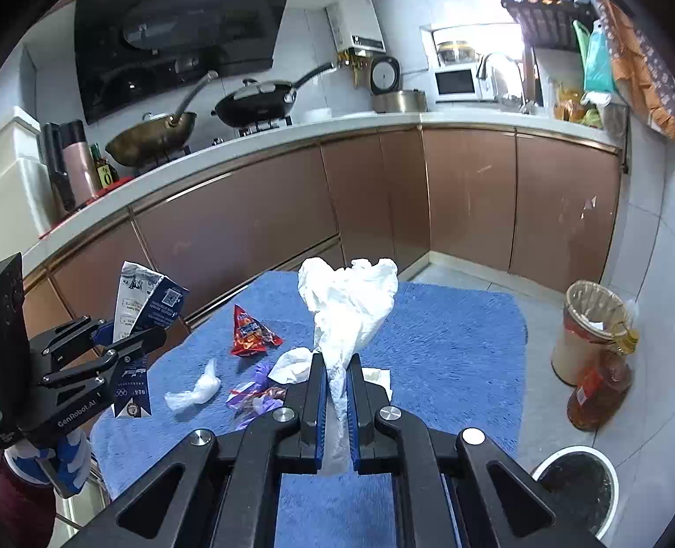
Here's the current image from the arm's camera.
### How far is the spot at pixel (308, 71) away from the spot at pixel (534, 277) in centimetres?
157.6 centimeters

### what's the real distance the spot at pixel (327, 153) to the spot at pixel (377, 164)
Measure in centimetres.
24.9 centimeters

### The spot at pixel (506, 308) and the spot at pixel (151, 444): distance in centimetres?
61.7 centimeters

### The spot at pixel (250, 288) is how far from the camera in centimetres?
62.8 centimeters

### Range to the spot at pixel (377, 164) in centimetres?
96.3 centimeters

